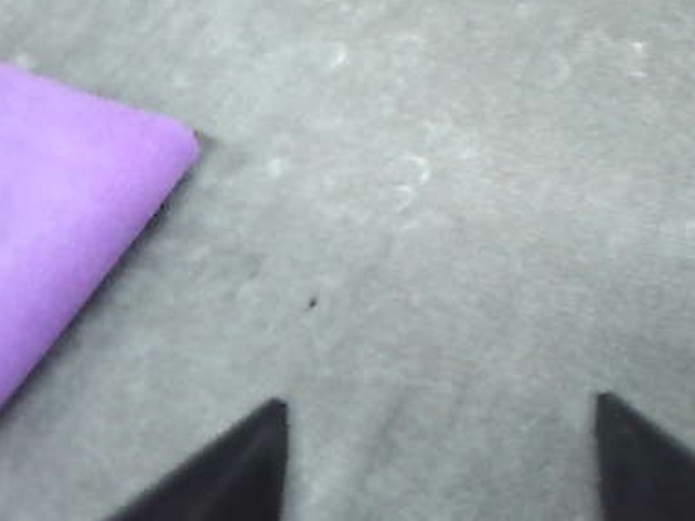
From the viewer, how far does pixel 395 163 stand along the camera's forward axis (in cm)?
28.0

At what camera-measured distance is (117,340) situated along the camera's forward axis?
10.70 inches

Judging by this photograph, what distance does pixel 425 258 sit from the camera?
0.260 metres

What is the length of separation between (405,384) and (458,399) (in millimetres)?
16

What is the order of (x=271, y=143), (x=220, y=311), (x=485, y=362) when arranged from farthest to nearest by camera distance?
(x=271, y=143) > (x=220, y=311) > (x=485, y=362)

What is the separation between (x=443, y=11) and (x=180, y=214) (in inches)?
4.87

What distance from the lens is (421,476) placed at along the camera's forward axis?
0.228 m

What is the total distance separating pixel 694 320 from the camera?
0.230 m

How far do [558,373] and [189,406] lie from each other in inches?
4.29

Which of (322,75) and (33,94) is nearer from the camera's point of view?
(33,94)

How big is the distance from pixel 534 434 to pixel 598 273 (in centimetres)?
5.3

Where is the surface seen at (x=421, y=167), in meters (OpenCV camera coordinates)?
(0.025, -0.031, 0.277)

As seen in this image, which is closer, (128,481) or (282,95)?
(128,481)

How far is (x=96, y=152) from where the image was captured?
0.895ft

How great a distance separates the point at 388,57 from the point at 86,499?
17.7 cm

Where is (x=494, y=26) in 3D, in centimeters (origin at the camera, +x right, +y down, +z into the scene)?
(5.4, -8.7, 30.0)

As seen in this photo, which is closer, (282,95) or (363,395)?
(363,395)

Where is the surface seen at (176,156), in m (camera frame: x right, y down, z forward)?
(-0.056, -0.034, 0.279)

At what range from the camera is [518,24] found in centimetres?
29.8

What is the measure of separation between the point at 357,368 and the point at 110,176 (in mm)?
99

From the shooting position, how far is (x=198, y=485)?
9.9 centimetres

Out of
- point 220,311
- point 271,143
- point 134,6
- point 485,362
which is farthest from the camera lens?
point 134,6

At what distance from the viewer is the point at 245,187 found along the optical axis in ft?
0.950
